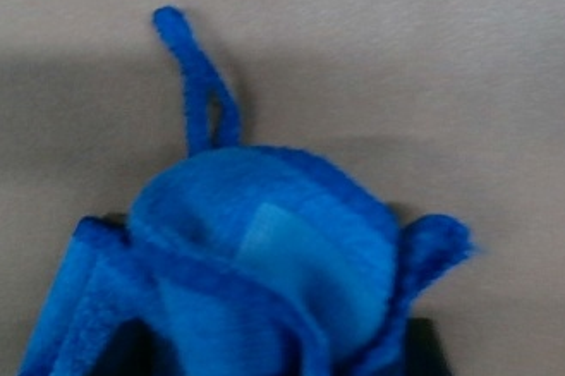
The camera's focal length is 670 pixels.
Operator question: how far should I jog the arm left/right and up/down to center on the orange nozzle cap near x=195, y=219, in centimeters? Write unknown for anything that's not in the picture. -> unknown
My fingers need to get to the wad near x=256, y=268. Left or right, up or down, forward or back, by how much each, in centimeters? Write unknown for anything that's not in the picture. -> left by 0.2; up by 3.2; back by 3.1
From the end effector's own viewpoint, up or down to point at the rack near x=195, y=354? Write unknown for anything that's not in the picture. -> unknown
